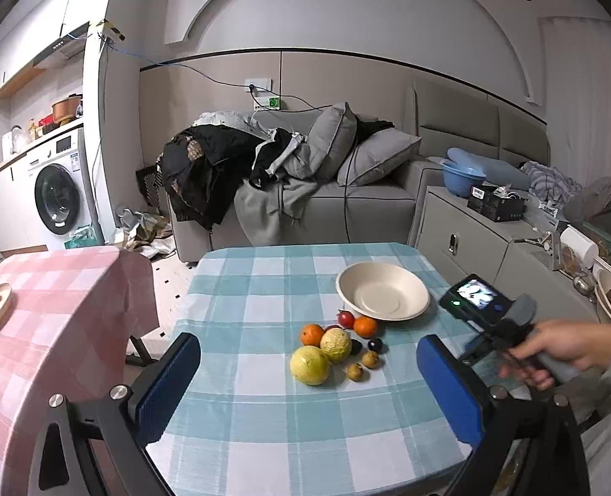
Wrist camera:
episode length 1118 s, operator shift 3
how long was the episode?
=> The episode was 1118 s long.
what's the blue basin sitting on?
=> It's on top of the grey cabinet beside the sofa.
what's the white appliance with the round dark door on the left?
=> a front-loading washing machine
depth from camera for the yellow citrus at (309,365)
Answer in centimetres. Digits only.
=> 32.1
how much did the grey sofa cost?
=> Can't tell the sofa's price from a photo.
